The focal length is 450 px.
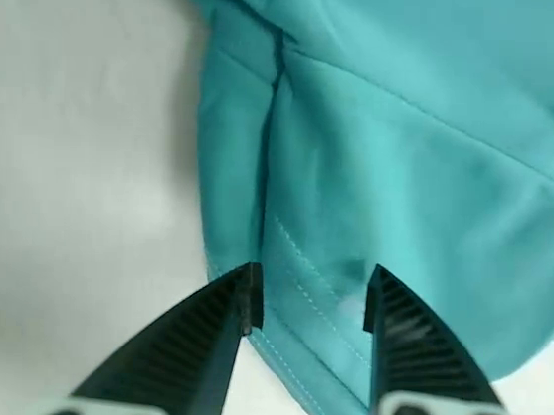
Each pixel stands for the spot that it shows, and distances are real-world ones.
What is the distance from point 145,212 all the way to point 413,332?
0.298 feet

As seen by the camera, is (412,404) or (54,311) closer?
(412,404)

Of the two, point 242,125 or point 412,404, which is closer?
point 412,404

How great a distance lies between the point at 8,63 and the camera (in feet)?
0.438

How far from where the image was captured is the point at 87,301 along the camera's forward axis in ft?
0.504

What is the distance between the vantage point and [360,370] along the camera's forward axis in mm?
157

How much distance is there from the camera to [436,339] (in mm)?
95

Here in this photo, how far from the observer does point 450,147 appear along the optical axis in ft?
0.465

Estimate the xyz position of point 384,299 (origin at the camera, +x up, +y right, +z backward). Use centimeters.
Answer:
(-2.3, 2.6, -11.0)

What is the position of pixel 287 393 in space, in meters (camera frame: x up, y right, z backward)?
(-0.069, 0.004, -0.164)

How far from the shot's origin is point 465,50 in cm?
13.7

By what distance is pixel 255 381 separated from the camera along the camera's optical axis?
163mm

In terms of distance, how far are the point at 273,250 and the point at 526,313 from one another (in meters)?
0.091

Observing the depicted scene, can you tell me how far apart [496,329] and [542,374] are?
3.1cm

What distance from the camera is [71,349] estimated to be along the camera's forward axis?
0.518 ft

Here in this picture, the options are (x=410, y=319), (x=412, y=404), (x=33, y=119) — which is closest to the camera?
(x=412, y=404)

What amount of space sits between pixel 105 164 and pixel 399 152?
0.092m

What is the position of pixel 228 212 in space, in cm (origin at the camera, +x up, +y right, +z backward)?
(-0.2, -1.6, -14.5)

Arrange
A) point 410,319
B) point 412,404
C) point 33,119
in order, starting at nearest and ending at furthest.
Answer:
point 412,404 → point 410,319 → point 33,119

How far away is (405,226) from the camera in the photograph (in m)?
0.146

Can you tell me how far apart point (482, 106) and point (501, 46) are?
18mm

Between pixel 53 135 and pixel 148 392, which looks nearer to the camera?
pixel 148 392
